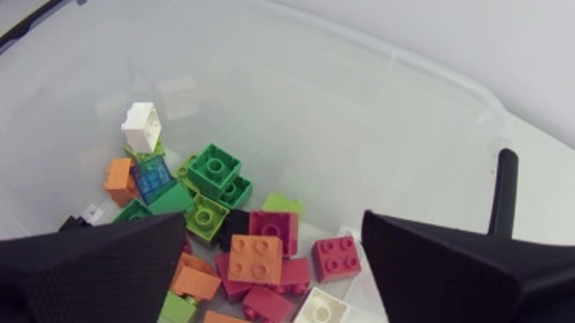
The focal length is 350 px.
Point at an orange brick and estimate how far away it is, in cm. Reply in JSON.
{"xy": [255, 249], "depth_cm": 21.7}
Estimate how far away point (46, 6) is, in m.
0.184
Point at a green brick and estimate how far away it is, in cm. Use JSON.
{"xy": [205, 216], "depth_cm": 27.4}
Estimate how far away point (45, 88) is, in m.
0.203
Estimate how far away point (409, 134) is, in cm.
18.8
